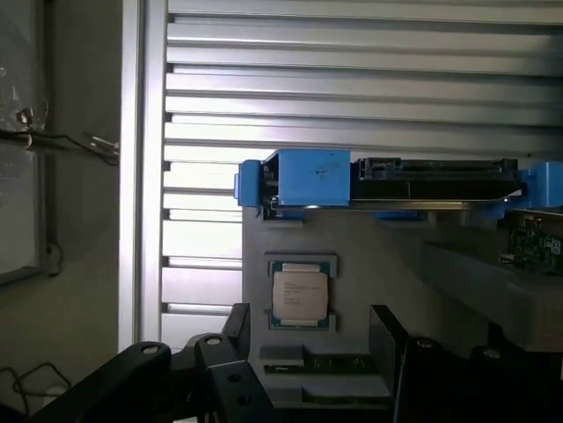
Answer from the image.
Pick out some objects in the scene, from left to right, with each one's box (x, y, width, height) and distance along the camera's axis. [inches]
- black cable: [12, 362, 60, 35]; 45.5 in
- black cable: [47, 242, 17, 36]; 43.8 in
- blue and black bracket: [235, 149, 328, 70]; 4.9 in
- green circuit board: [264, 352, 113, 23]; 10.7 in
- green circuit board: [502, 219, 61, 57]; 9.2 in

